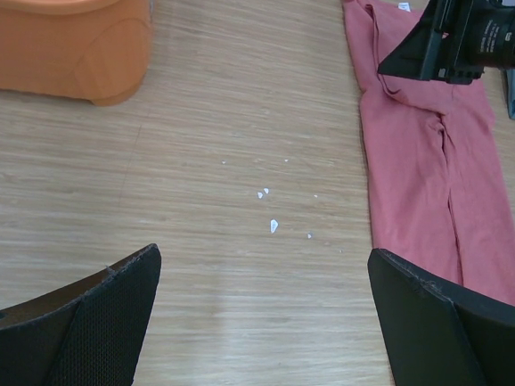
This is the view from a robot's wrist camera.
Question: What distance separates the cloth @ [439, 207] from the camera, in centimeters? Reply in plain English.
Answer: Around 49.4 centimeters.

Question: Horizontally speaking, is the orange basket @ [73, 46] right of the tool tip? (yes/no)
Answer: No.

Question: distance left right from fingers to the cloth @ [439, 207], in centimeters? Reply in plain English.
Answer: 23.8 centimeters to the right, more or less.

Question: If the end effector travels 54 centimeters straight along where it's pointed, does it stop short of the orange basket @ [73, 46]? (yes/no)
Answer: No.

